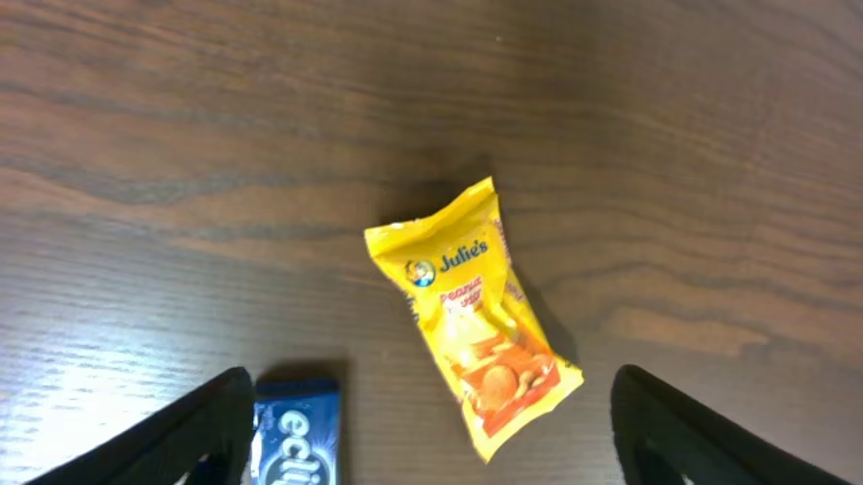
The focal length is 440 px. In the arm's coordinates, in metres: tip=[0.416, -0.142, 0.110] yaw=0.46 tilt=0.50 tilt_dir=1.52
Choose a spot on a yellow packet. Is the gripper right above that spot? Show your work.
Yellow packet: pixel (441, 253)
Going straight down, the gripper lands at: (362, 313)
Gap right in the image ≈ 0.031 m
Gap up in the image ≈ 0.029 m
Image right, in the arm's axes = (cos(yaw), sin(yaw)) = (cos(0.46), sin(0.46)) = (0.896, 0.444)
Image up, in the arm's axes = (-sin(yaw), cos(yaw)) = (-0.444, 0.896)
Move = gap right × image right + gap up × image up = 0.031 × (0.896, 0.444) + 0.029 × (-0.444, 0.896) = (0.015, 0.040) m
Target = tip + move = (0.416, -0.142) + (0.015, 0.040) = (0.431, -0.102) m
Distance to move = √(0.015² + 0.040²) = 0.043 m
Lined up (within 0.02 m)? 0.043 ≥ 0.02, so no
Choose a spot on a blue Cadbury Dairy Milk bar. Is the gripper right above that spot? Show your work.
Blue Cadbury Dairy Milk bar: pixel (294, 442)
Going straight down, the gripper lands at: (362, 313)
Gap right in the image ≈ -0.030 m
Gap up in the image ≈ -0.050 m
Image right, in the arm's axes = (cos(yaw), sin(yaw)) = (cos(0.46), sin(0.46)) = (0.896, 0.444)
Image up, in the arm's axes = (-sin(yaw), cos(yaw)) = (-0.444, 0.896)
Move = gap right × image right + gap up × image up = -0.030 × (0.896, 0.444) + (-0.050) × (-0.444, 0.896) = (-0.005, -0.058) m
Target = tip + move = (0.416, -0.142) + (-0.005, -0.058) = (0.411, -0.200) m
Distance to move = √((-0.005)² + (-0.058)²) = 0.058 m
Lined up (within 0.02 m)? 0.058 ≥ 0.02, so no
